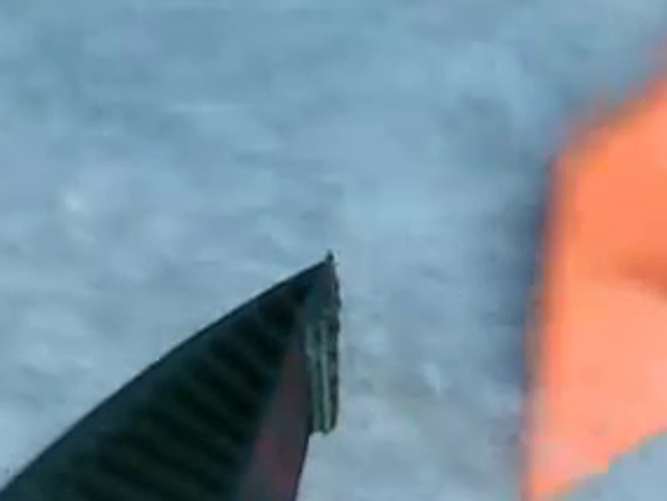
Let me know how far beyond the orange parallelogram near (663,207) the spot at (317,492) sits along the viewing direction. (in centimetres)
Depth-wise, the spot at (317,492) exceeds the orange parallelogram near (663,207) by 2.5 cm.

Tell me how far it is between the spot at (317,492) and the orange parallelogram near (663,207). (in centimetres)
The spot at (317,492) and the orange parallelogram near (663,207) are 6.4 cm apart.

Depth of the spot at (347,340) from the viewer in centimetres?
From the lens, the spot at (347,340) is about 14.4 cm away.

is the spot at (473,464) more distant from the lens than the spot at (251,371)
yep

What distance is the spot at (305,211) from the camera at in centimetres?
The spot at (305,211) sits 13.6 cm from the camera.

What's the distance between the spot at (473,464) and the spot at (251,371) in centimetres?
A straight line from the spot at (473,464) to the spot at (251,371) would be 5.3 cm long.

